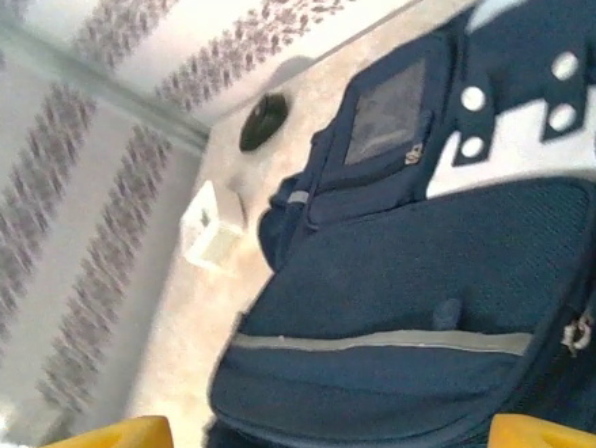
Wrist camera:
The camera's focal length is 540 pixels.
Is it the surface at (454, 131) or the surface at (189, 258) that's closer to the camera?
The surface at (454, 131).

Taking depth into account, what's the distance between the surface at (454, 131) and the surface at (41, 37)?
67.7 cm.

What depth does the camera see the surface at (99, 16) at?
74.1 cm.

